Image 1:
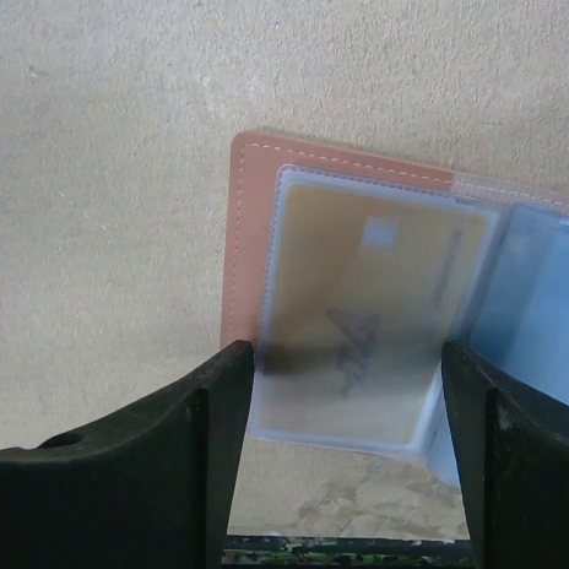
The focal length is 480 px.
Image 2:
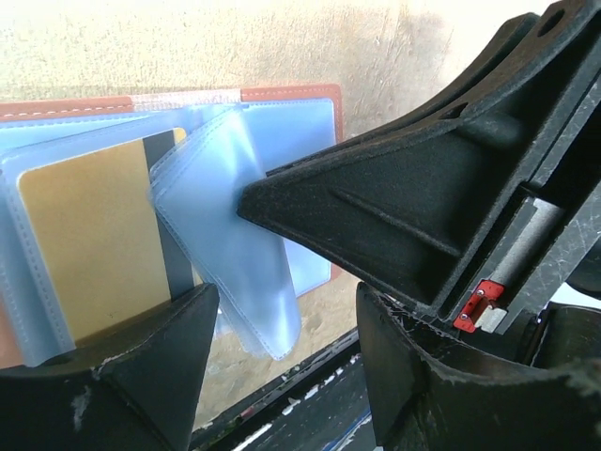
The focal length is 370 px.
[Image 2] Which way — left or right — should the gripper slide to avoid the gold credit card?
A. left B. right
B
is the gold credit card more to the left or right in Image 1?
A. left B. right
B
